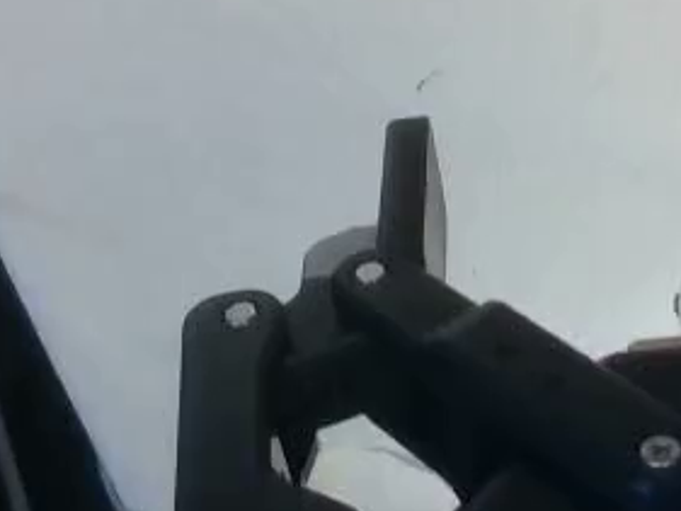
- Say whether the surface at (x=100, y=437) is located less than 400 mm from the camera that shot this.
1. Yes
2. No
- 2. No
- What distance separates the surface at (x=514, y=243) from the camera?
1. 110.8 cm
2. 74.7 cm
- 2. 74.7 cm
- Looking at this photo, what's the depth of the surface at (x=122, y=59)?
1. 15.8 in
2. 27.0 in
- 2. 27.0 in
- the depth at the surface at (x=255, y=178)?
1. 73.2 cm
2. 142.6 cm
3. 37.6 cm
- 1. 73.2 cm
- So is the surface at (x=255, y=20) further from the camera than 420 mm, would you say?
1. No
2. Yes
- 2. Yes
